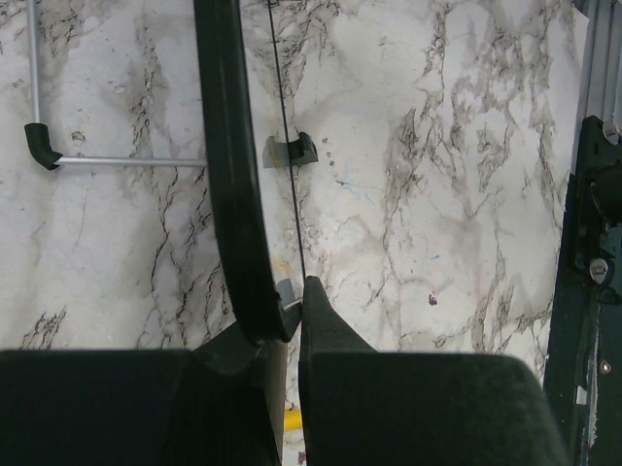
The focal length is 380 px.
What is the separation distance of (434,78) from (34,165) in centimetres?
32.9

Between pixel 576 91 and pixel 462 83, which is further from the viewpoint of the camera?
pixel 576 91

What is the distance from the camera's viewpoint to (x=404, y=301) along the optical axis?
29.8cm

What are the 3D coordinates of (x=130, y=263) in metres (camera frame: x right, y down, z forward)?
(-0.109, 0.015, 0.226)

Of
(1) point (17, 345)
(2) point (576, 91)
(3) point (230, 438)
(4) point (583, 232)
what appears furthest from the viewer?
(2) point (576, 91)

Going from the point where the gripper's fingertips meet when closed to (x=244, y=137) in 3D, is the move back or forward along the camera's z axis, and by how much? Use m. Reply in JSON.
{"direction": "back", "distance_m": 0.087}

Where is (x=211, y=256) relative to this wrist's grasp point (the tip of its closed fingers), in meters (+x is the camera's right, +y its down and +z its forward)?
(-0.060, -0.007, 0.096)

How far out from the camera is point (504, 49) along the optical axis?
41.2 centimetres

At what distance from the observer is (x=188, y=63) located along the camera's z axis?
260 mm

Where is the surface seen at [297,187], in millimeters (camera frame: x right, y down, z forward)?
(-12, -37, 280)

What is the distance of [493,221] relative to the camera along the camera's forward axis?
0.35m

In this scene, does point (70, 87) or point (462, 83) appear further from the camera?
point (462, 83)

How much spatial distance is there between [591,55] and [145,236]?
57.2 centimetres

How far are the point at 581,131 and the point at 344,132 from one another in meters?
0.32

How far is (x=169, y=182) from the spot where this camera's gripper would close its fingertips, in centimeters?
13.9

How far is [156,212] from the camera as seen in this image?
237mm

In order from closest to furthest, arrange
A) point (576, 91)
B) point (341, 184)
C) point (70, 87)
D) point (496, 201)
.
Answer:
1. point (70, 87)
2. point (341, 184)
3. point (496, 201)
4. point (576, 91)

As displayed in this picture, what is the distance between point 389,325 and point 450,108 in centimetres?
21.5

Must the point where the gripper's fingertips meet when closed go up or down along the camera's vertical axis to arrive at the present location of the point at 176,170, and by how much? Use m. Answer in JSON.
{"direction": "up", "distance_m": 0.063}

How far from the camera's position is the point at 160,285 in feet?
0.76

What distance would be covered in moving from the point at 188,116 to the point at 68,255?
11.4cm

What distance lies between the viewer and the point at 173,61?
257mm

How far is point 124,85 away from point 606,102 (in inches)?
21.62

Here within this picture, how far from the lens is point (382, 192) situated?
0.31 meters

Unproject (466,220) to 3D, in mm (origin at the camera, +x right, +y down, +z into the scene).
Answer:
(136, -15, 341)

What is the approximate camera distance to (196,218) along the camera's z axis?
9.69 inches

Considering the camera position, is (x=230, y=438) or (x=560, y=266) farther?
(x=560, y=266)
